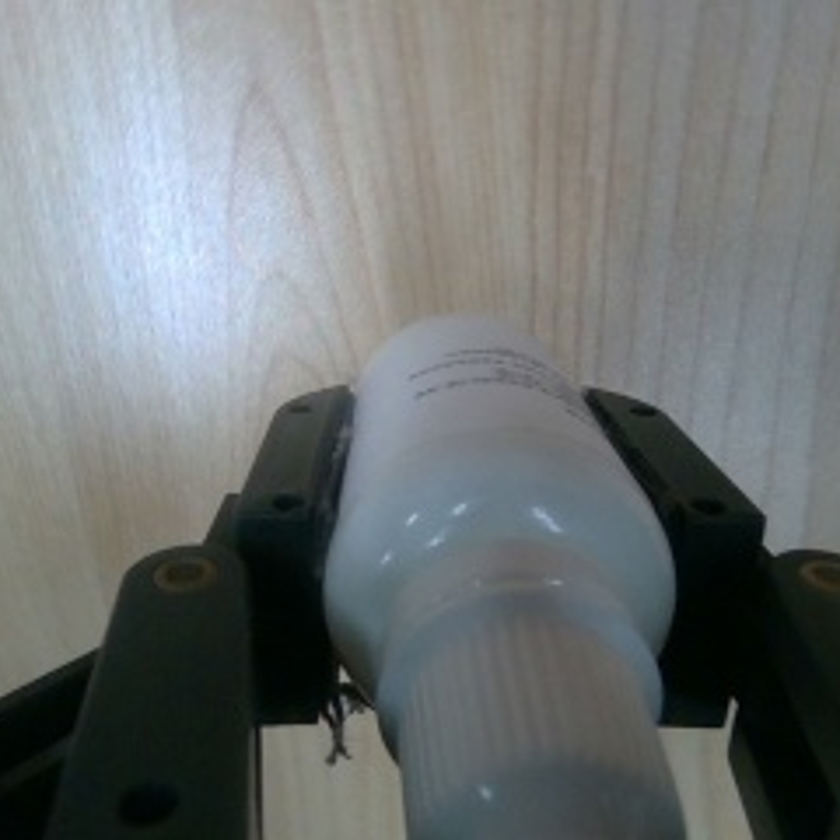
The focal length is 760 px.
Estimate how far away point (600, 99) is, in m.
0.127
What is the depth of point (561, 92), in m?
0.126
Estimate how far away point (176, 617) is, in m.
0.067
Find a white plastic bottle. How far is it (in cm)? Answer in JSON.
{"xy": [498, 561], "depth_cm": 6.7}
